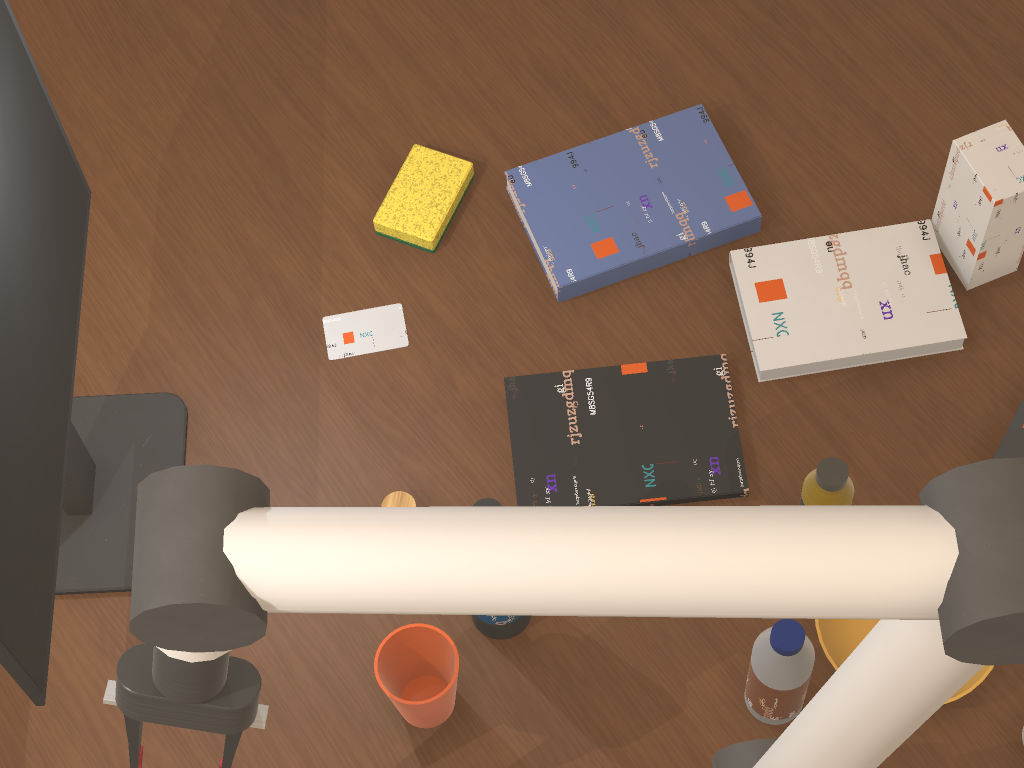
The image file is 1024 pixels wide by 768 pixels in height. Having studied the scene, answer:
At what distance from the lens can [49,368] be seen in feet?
5.703

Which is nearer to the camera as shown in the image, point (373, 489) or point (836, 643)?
point (836, 643)

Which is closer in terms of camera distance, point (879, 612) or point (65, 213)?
point (879, 612)

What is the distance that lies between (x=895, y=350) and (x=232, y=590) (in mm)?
934

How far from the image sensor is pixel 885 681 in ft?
4.173

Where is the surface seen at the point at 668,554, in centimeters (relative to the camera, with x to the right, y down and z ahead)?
(9.7, 10.5, 116.4)

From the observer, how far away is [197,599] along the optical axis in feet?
3.974

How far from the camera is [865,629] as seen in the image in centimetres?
181.4

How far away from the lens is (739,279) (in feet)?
6.502

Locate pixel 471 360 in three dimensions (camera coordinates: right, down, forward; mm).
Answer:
(-43, -25, 1979)

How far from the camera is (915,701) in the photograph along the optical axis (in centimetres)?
127.1

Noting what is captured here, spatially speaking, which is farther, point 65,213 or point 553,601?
point 65,213

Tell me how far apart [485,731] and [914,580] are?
74.2 cm

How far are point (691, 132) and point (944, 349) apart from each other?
365mm

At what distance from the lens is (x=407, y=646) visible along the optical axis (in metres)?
1.758

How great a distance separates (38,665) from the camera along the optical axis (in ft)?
5.430

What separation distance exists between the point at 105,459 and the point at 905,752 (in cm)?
84.7
